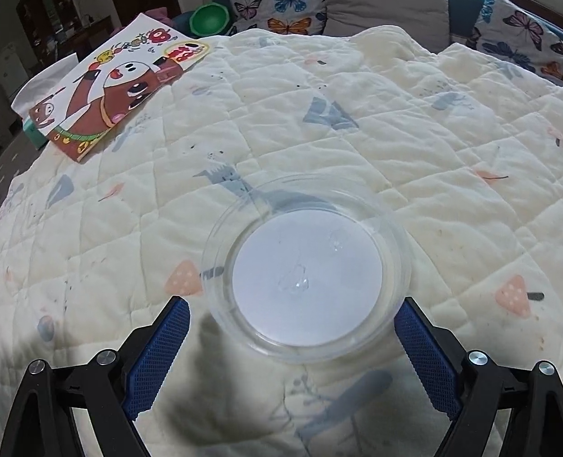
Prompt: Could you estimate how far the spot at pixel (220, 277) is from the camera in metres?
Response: 0.14

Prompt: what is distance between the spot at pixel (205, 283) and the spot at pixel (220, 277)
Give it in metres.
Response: 0.01

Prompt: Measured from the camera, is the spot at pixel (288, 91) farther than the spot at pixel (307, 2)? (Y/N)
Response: N.

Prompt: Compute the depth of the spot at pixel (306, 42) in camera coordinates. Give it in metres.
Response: 0.30

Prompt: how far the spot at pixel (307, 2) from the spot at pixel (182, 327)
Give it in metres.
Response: 1.48

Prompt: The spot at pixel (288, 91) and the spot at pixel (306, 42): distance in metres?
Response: 0.14

